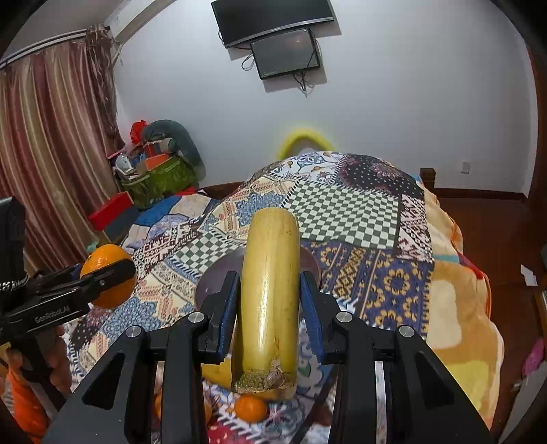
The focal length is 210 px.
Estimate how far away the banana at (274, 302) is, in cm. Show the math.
Physical span ≈ 2.9 cm
Edges: (240, 301), (299, 304)
Span in pixels = √((299 − 240)² + (304 − 301)²) = 59 px
Depth = focal length × physical span / span in pixels = 210 × 2.9 / 59 = 10.3 cm
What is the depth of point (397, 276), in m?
0.252
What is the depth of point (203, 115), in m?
1.427
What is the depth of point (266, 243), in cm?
11.6
